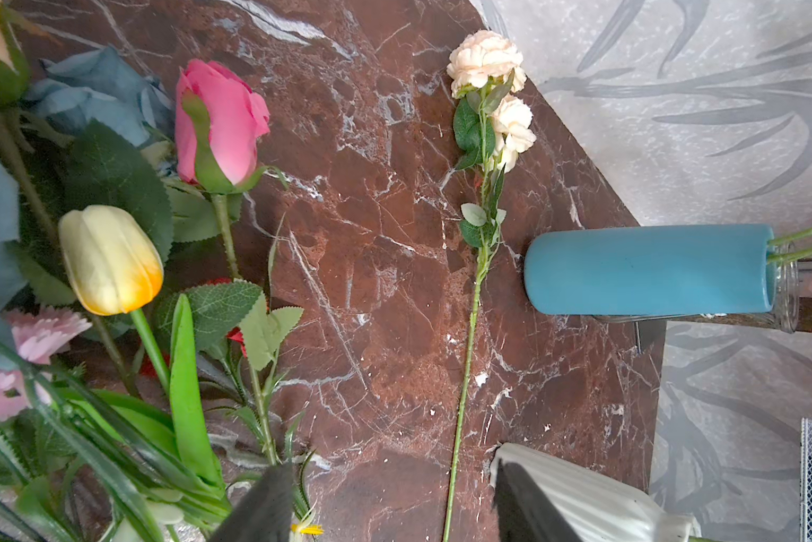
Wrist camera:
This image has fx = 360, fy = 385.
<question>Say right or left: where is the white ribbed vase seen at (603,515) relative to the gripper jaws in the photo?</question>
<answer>right</answer>
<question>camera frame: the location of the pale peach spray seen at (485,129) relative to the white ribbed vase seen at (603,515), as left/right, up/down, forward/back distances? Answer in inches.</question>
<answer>left 3.6 in / up 13.5 in / forward 2.2 in</answer>
